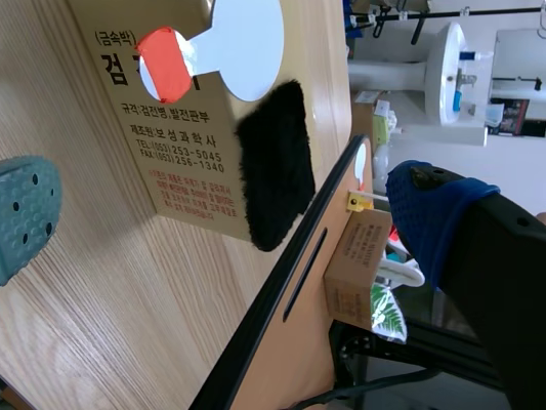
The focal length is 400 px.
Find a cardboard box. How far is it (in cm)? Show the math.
Position in the image: (349, 276)
Endpoints: (344, 321), (365, 210)
Span in pixels = √((365 - 344)² + (321 - 210)²) = 113 px
Physical span ≈ 20.8 cm
Depth = focal length × physical span / span in pixels = 400 × 20.8 / 113 = 73.6 cm
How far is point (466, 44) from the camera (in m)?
2.273
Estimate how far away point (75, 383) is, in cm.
27.2
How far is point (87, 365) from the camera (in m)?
0.280
